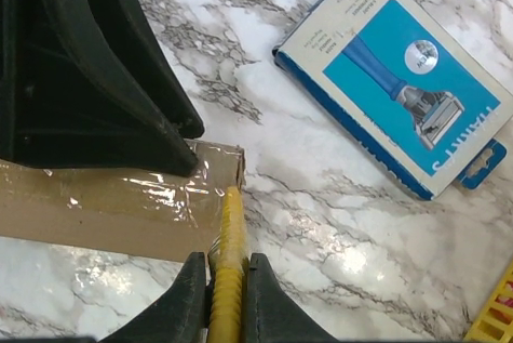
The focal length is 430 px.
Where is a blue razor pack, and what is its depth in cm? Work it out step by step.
Location: (397, 75)
Opposite edges: (316, 4), (490, 171)
Size in the image = √((490 − 316)² + (171 − 4)²) = 241 px
Physical size ≈ 21.3 cm
Distance from the camera = focal length × physical size ÷ size in the image = 430 × 21.3 ÷ 241 = 38.0 cm
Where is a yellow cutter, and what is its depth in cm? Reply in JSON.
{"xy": [230, 216], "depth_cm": 16.3}
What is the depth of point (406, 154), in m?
0.370
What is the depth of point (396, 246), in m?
0.398
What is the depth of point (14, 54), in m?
0.128
